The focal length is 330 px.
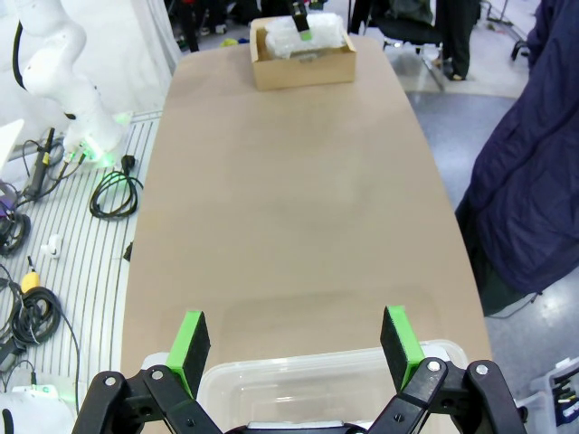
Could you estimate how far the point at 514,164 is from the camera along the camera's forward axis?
0.534 m

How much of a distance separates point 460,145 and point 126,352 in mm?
2029

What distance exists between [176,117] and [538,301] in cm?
179.2

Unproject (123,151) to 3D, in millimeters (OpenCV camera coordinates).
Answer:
(-500, -220, 891)

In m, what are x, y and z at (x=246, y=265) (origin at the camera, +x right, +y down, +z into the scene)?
(-0.071, 0.067, 0.537)

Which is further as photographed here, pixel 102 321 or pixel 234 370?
pixel 102 321

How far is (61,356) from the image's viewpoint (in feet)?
1.930

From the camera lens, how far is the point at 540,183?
0.466m

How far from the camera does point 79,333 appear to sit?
62.0 centimetres

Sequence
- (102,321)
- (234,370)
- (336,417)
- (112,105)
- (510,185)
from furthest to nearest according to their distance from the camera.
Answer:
(112,105)
(102,321)
(510,185)
(336,417)
(234,370)

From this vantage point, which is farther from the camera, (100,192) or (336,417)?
(100,192)

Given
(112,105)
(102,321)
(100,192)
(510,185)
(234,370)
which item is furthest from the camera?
(112,105)

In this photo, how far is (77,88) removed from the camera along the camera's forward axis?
67.0cm

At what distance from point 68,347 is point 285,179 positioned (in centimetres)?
62.1

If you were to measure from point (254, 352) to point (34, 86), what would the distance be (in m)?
0.741

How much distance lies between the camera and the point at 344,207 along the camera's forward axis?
580mm

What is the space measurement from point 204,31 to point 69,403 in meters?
2.987

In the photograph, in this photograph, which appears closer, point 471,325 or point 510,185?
point 471,325

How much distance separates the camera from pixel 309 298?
502 millimetres

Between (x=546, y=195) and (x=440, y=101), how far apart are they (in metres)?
1.863

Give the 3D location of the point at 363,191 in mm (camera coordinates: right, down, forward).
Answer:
(135, -61, 595)

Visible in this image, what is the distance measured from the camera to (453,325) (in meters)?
0.459

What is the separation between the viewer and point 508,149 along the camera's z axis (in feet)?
1.781
